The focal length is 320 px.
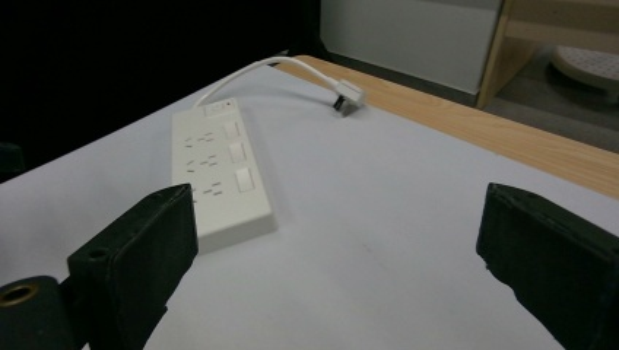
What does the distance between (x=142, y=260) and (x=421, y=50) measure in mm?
1501

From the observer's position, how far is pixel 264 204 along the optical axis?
273 millimetres

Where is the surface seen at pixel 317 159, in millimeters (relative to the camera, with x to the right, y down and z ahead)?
(9, -16, 345)

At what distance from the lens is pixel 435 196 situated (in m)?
0.289

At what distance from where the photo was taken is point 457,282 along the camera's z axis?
229 mm

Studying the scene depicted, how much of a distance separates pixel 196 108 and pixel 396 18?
1219mm

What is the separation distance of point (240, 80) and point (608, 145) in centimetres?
132.6

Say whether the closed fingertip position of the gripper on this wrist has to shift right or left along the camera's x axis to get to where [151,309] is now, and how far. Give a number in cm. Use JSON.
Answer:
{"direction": "left", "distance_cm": 4.3}

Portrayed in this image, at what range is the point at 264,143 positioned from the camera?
14.80 inches

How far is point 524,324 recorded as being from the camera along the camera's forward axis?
8.02 inches

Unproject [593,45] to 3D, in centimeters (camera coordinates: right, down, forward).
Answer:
(90.3, -40.9, 100.3)

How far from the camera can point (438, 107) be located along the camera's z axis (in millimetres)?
421

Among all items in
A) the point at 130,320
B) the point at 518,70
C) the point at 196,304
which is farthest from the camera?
the point at 518,70

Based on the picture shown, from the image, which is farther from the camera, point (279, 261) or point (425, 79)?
point (425, 79)

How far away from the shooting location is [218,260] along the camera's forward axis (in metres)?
0.267

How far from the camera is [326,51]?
1.472 meters

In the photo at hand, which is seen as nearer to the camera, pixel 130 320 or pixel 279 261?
pixel 130 320

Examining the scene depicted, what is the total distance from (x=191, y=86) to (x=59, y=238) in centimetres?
81.2

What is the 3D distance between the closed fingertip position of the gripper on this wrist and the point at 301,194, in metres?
0.198

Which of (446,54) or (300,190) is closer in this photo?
(300,190)

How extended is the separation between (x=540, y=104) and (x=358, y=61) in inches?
32.36

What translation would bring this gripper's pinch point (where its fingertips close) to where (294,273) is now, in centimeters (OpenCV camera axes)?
(-2.0, 7.1, 13.7)

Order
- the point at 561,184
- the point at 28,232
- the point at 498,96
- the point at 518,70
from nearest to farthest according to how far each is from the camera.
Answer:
the point at 561,184 → the point at 28,232 → the point at 498,96 → the point at 518,70

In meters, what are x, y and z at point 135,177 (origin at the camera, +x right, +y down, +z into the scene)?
(-0.199, 0.003, 0.361)

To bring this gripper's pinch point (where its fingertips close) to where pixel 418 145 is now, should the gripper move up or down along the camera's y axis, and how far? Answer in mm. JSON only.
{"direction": "up", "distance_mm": 38}

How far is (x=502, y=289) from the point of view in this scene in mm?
222

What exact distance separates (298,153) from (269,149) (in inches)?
1.44
